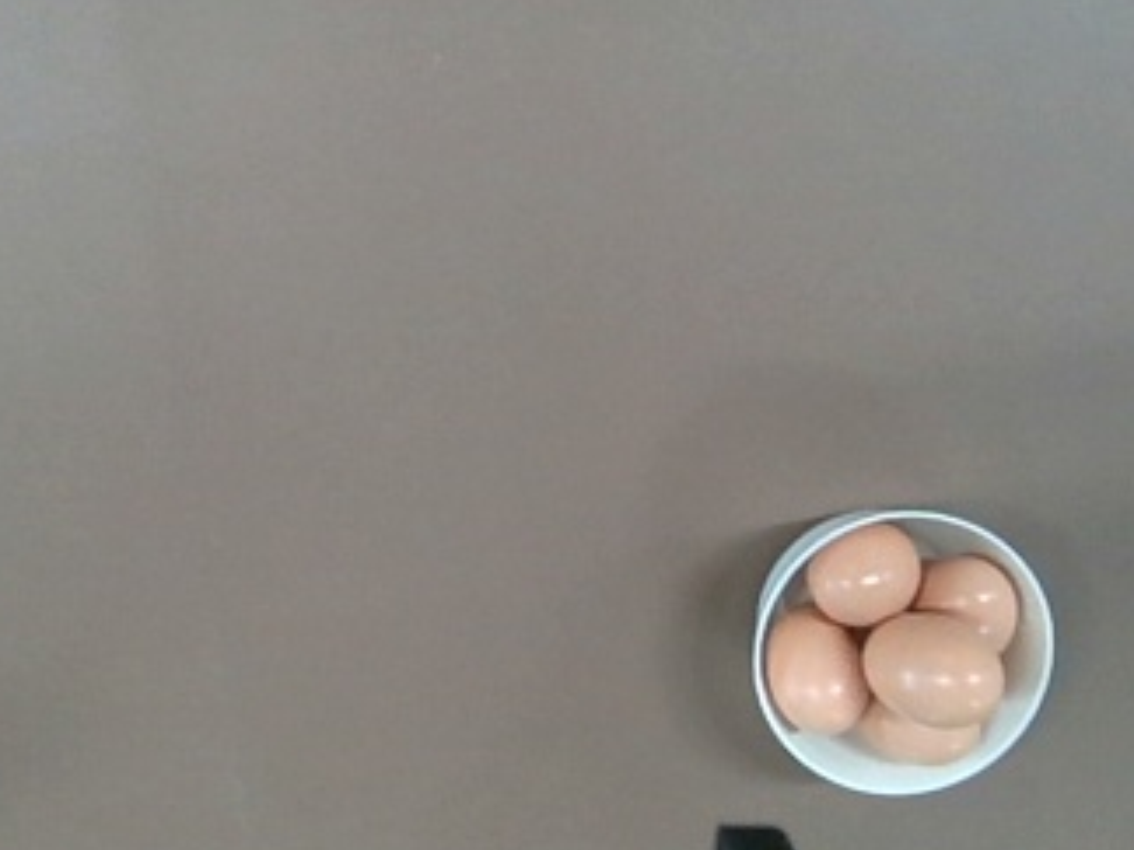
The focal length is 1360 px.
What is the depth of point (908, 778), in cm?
54.0
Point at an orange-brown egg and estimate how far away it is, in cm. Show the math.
Location: (866, 575)
Opposite edges: (817, 600), (914, 551)
Size in pixels = sqrt((914 - 817)^2 + (600 - 551)^2) = 109 px
True size ≈ 4.4 cm
Distance from the camera = focal length * true size / size in pixels = 1360 * 4.4 / 109 = 54.9 cm
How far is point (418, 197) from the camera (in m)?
0.554
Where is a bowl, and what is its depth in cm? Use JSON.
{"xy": [841, 760], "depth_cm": 54.1}
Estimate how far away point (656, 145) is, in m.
0.548
